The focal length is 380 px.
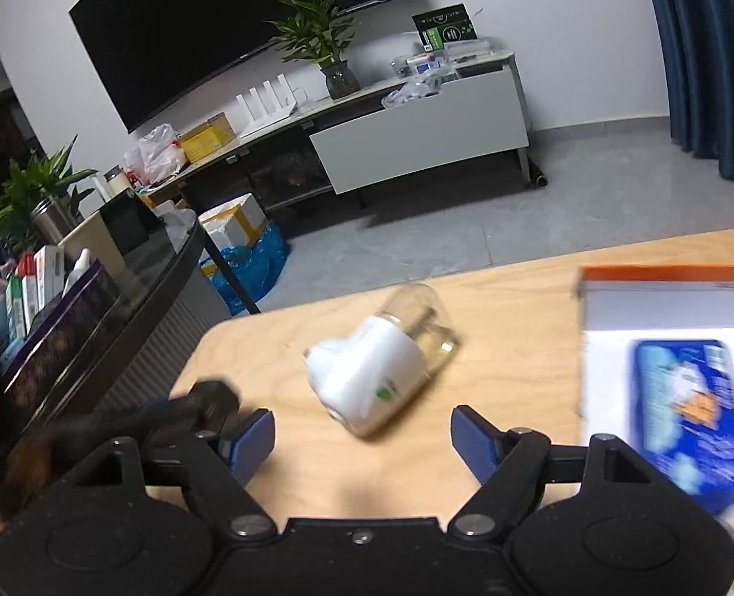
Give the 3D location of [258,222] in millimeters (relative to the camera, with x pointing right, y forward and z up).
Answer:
(-378, 1289, 267)

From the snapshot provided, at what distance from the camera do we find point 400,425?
0.223 metres

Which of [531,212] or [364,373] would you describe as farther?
[531,212]

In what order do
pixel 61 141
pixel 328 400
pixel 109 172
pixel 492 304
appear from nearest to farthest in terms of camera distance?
1. pixel 328 400
2. pixel 492 304
3. pixel 109 172
4. pixel 61 141

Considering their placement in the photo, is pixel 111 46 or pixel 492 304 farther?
pixel 111 46

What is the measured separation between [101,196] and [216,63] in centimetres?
85.7

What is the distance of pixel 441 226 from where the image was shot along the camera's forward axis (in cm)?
117.4

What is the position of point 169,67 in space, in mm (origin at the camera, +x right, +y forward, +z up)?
(-851, 1288, 1024)

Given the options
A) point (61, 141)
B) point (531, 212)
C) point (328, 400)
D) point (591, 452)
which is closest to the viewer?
point (591, 452)

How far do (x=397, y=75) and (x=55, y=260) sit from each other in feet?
3.728

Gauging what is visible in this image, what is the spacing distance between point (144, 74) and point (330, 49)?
92.7 cm

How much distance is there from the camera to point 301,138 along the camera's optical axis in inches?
48.29

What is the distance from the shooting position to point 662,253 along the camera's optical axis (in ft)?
0.787

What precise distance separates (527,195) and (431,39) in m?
0.661

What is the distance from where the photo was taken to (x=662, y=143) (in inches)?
44.91

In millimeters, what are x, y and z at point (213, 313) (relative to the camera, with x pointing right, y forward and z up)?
(-268, 637, -25)

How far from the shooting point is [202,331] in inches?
22.35

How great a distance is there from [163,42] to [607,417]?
1863 millimetres

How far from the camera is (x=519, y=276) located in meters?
0.286

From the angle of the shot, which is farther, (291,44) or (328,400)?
(291,44)

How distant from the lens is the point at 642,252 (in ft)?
0.821

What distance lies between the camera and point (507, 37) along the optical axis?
3.792 feet

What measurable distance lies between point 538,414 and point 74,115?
2371 mm
